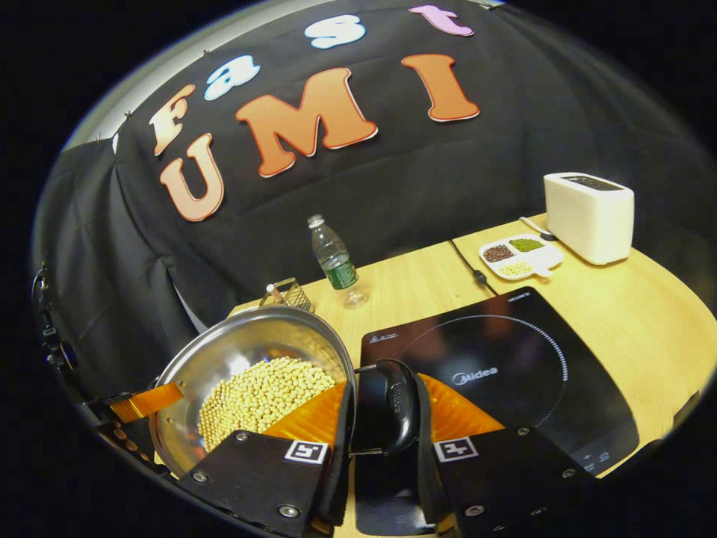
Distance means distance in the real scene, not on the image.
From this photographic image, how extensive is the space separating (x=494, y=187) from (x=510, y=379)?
62.0 centimetres

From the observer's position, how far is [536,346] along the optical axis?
18.9 cm

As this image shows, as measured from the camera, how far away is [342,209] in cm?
65.4

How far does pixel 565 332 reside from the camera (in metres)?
0.18

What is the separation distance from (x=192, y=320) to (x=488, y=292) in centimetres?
112.7

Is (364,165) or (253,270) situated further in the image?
(253,270)

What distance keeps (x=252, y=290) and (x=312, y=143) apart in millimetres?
602

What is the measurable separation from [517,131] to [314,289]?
2.667ft

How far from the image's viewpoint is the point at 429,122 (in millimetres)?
505

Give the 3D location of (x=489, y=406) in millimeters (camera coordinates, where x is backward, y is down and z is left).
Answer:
(-157, 142, -115)

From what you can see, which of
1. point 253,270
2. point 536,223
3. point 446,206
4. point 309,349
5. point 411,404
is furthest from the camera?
point 253,270

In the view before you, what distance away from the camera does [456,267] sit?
477 mm

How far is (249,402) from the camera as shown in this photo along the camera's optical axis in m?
0.20

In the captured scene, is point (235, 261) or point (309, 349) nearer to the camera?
point (309, 349)

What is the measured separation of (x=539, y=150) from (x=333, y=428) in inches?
33.74

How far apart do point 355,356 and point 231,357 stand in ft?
0.64

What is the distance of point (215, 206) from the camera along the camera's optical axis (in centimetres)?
64.8

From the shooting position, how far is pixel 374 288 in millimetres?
544

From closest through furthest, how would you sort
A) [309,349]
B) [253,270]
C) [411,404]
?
[411,404] → [309,349] → [253,270]

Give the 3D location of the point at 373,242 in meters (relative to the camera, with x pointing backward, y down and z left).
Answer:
(-0.700, -0.089, -0.043)

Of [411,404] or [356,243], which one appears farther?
[356,243]

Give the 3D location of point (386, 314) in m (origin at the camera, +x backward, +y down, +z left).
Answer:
(-0.437, 0.098, -0.052)

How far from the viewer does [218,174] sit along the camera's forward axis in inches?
23.23
